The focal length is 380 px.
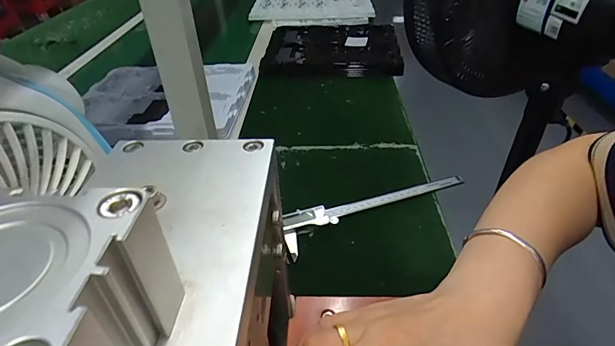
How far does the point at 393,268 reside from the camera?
0.441 meters

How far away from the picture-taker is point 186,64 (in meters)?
0.428

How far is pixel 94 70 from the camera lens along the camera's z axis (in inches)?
39.08

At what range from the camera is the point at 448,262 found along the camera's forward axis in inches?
17.36

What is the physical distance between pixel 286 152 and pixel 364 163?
12.6 centimetres

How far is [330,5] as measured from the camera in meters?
1.220

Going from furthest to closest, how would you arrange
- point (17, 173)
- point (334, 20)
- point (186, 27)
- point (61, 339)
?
point (334, 20) > point (186, 27) > point (17, 173) > point (61, 339)

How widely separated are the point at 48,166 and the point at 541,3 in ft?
1.959

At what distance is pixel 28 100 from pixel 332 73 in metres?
0.610

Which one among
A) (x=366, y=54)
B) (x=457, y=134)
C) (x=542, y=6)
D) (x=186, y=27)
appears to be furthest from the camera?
(x=457, y=134)

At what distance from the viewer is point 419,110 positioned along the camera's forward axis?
3.134ft

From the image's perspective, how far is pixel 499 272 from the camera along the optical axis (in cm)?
24.1

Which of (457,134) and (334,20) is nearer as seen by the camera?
(457,134)

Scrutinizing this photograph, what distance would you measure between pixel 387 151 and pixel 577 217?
328mm

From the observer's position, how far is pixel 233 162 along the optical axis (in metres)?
0.177

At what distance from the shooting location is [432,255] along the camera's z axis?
45.1cm

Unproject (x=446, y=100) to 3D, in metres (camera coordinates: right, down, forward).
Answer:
(0.328, -0.170, 0.903)

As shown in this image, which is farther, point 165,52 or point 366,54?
point 366,54

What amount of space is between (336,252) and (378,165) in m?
0.207

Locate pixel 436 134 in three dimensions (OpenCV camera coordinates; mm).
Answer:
(345, -102, 1025)

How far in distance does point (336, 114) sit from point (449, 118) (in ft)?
1.252

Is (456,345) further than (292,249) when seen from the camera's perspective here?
No

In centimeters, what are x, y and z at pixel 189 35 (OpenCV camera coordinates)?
(-12.7, -14.9, 41.7)
